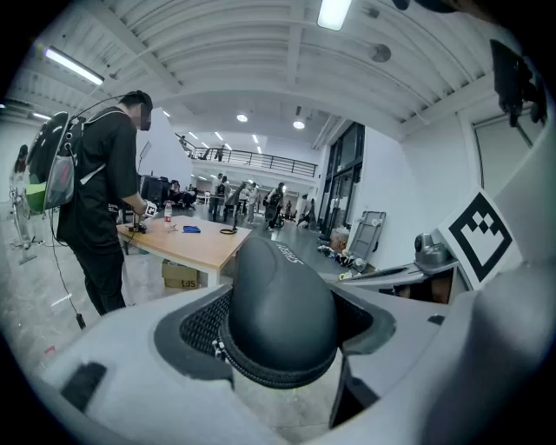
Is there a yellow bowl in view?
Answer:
no
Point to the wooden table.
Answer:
x=203, y=244
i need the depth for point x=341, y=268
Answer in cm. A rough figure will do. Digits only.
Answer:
219
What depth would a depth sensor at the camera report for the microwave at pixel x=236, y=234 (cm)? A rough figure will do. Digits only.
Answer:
not in view
